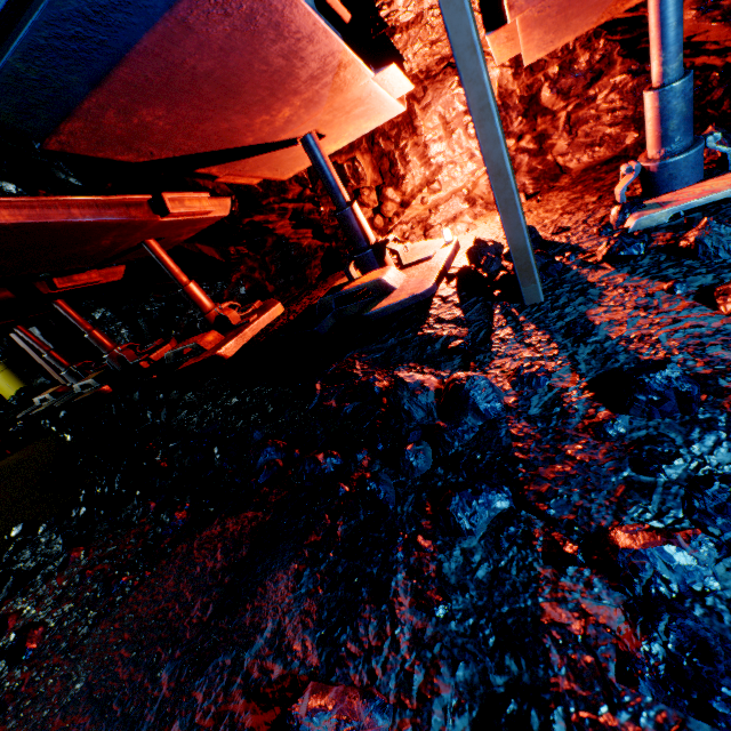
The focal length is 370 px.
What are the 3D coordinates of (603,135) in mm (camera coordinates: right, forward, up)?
(2904, 4457, 2807)

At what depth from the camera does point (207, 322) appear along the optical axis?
528cm

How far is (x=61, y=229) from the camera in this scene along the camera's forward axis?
339 cm

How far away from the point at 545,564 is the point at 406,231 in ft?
16.9

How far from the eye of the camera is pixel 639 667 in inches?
32.5

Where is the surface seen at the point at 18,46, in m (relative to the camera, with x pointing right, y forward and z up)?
(-1.53, 1.61, 1.41)

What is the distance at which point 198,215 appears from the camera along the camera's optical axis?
452 cm

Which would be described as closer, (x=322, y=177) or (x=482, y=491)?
(x=482, y=491)

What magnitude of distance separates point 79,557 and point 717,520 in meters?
3.20

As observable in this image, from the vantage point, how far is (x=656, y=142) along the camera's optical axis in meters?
2.65

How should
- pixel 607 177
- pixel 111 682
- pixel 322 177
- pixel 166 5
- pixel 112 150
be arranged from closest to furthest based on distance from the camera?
1. pixel 111 682
2. pixel 166 5
3. pixel 112 150
4. pixel 322 177
5. pixel 607 177

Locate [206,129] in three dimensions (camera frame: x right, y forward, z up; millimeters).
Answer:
(-1135, 2604, 1680)

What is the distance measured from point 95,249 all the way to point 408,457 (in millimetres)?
4620

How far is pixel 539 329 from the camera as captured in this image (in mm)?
2027

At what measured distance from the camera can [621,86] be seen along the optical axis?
4.19 m

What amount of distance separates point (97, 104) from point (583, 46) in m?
4.81

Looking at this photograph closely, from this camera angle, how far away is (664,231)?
229 cm

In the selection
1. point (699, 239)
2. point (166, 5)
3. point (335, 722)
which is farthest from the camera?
point (699, 239)

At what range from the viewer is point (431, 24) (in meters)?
4.01

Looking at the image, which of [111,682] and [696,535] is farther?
[111,682]

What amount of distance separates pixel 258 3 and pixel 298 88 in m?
0.82

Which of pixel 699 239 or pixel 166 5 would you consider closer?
pixel 166 5

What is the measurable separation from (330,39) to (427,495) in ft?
8.48
